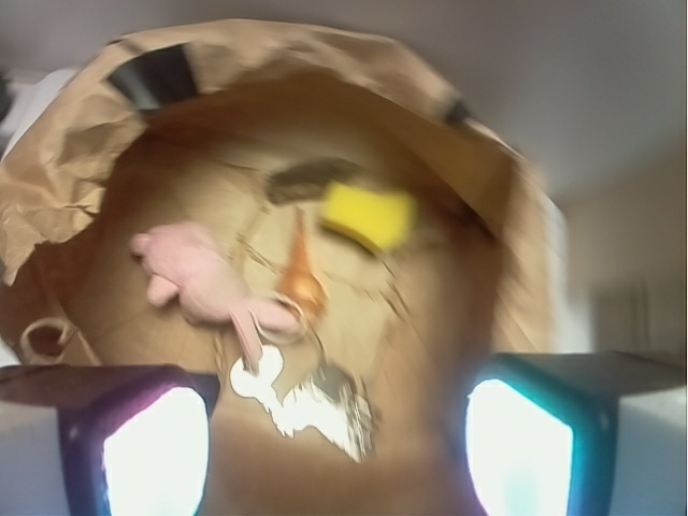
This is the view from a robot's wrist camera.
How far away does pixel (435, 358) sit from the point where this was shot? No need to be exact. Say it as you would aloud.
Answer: Two hundred forty-one millimetres.
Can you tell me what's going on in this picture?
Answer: The camera looks down into a wide, crumpled brown paper bag with a few small items lying at the bottom, including a pink soft toy and a yellow block-like piece. Two gripper fingers with glowing, pale bluish-white pads reach in from the lower corners. The picture is rather blurry, especially towards the right.
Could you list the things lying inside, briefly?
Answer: Pink plush toy, yellow sponge-like block, orange-brown teardrop-shaped object, shiny silvery item, dark greyish-brown elongated item
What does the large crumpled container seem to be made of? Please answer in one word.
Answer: Paper
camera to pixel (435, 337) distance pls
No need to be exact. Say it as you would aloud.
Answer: Two hundred forty-five millimetres.
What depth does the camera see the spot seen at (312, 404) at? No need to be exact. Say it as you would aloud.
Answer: Two hundred twenty millimetres.
